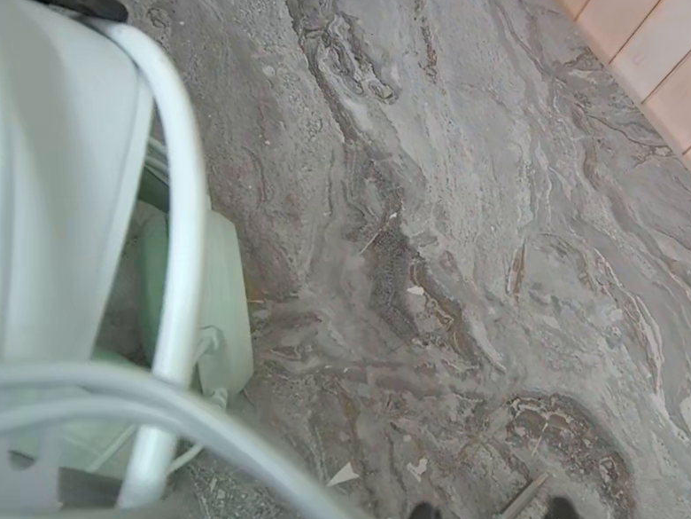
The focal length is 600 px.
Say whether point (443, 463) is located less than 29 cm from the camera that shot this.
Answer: no
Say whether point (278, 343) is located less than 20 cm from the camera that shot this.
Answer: no
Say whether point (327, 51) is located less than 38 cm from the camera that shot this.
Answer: no
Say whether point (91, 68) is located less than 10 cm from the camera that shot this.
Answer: no
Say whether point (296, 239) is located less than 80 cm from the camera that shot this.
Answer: yes
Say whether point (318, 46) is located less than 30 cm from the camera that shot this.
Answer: no
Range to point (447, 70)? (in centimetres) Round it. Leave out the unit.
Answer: 57
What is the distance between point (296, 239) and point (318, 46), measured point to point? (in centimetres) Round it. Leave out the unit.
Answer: 19
